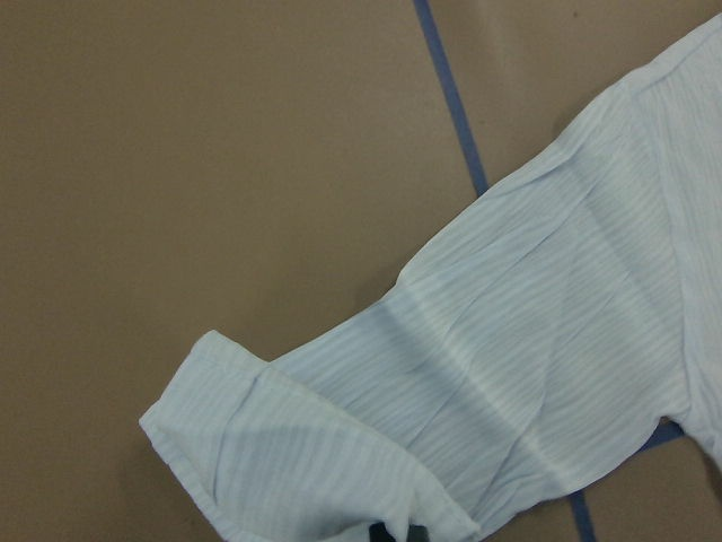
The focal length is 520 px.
Point (x=406, y=157) appears at a camera distance of 32 cm.
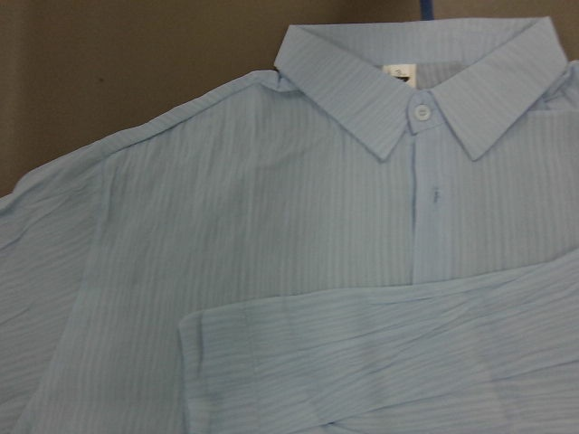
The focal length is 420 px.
Point (x=474, y=398) appears at a camera distance of 27 cm.
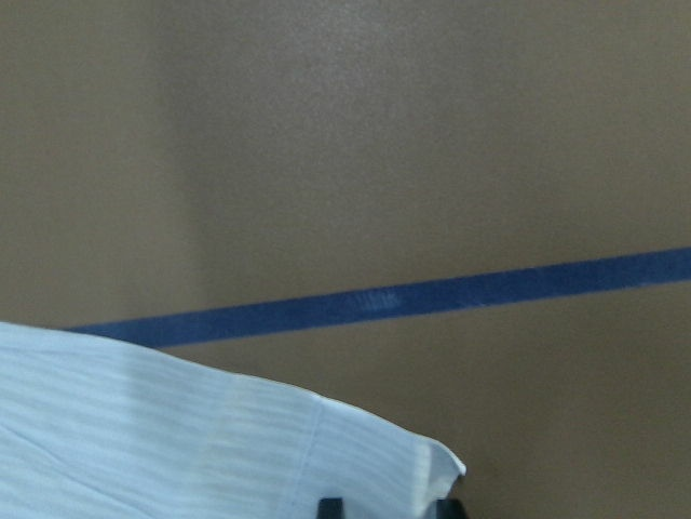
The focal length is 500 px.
Point (x=333, y=369) appears at a camera distance of 16 cm.
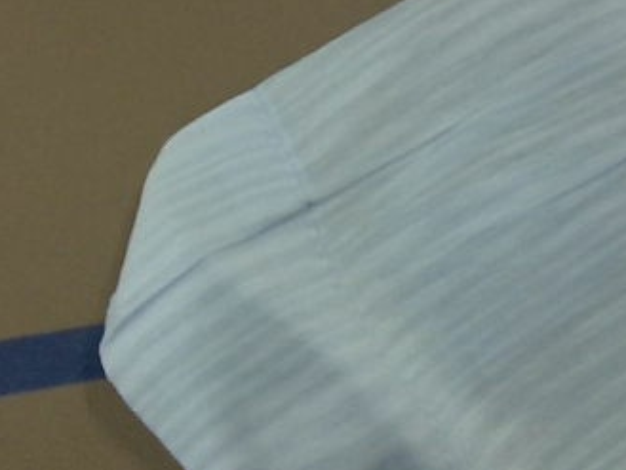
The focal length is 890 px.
Point (x=567, y=187) appears at a camera distance of 17 cm.
